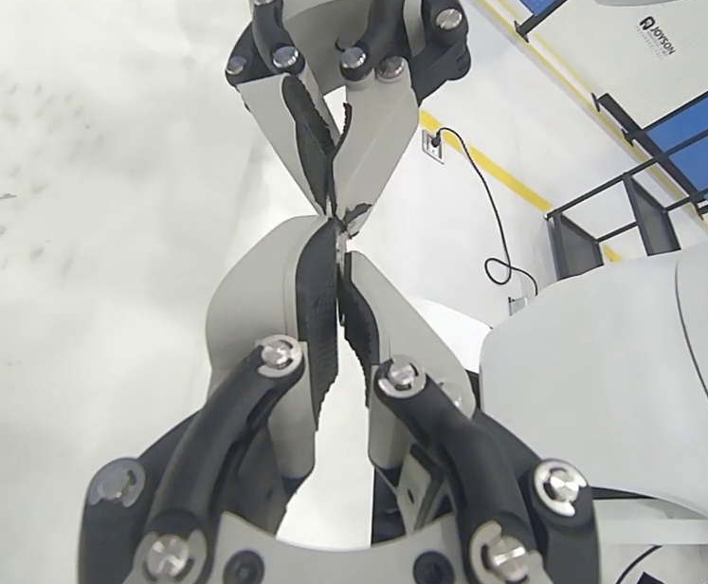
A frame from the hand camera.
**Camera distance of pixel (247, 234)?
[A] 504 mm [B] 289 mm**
B

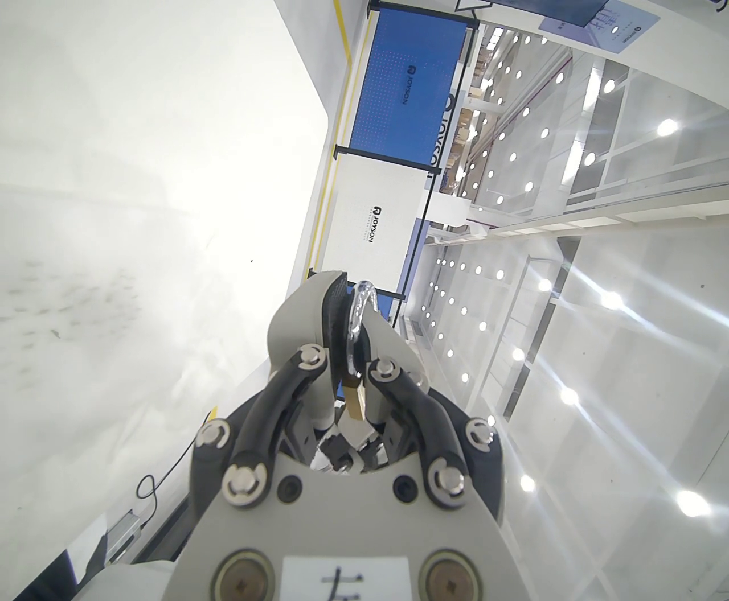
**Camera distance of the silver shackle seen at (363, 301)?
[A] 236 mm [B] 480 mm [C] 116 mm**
C

